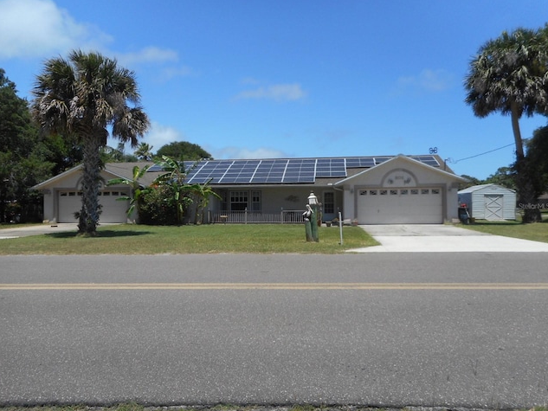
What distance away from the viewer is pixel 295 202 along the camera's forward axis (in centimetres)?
2914

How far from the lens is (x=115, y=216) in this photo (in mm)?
28463

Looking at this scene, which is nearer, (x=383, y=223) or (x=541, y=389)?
(x=541, y=389)

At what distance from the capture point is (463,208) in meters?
26.1

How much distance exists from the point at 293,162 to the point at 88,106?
1686cm

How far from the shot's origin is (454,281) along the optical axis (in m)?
8.00

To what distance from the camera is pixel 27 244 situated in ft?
51.6

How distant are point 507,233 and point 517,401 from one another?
17739 mm

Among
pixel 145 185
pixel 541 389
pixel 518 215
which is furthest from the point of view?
pixel 518 215

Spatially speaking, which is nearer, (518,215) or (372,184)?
(372,184)

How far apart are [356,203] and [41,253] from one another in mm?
17584

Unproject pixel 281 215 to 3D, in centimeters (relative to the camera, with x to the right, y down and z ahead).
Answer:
(49, 60, 2750)

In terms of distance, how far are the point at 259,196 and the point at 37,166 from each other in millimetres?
15689

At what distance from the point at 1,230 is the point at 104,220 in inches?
232

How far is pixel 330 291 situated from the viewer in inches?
287

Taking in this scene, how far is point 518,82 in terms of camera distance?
2413 centimetres

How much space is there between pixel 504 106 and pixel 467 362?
984 inches

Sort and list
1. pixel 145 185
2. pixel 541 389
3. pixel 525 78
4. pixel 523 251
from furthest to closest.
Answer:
pixel 145 185 > pixel 525 78 > pixel 523 251 > pixel 541 389

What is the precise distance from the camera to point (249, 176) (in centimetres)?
2927

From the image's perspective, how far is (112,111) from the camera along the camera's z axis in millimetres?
18370

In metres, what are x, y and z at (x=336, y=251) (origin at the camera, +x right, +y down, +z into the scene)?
(1.84, 1.35, 12.95)

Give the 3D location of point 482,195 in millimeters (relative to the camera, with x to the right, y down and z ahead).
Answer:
(16592, -825, 34921)
